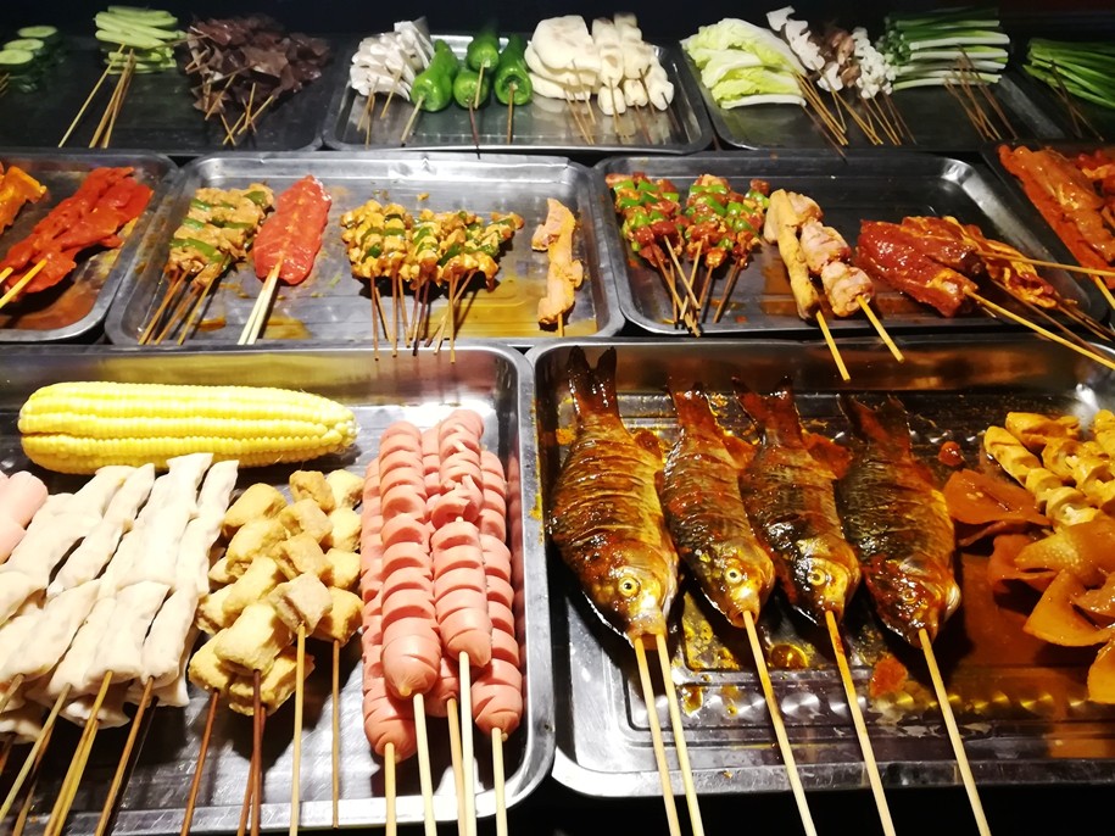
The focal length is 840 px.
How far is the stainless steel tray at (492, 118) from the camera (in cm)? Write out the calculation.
Opposite edges: (327, 114), (707, 114)
Real span ≈ 40.5 cm
Apparent span = 707 - 327 = 380 px
Distance from the camera = focal length × real span / apparent span = 840 × 40.5 / 380 = 89.5 cm
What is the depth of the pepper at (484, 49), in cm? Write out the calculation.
Opposite edges: (489, 29), (489, 74)
Real span ≈ 4.8 cm
Apparent span = 74 - 29 = 45 px
Distance from the camera = focal length × real span / apparent span = 840 × 4.8 / 45 = 89.6 cm
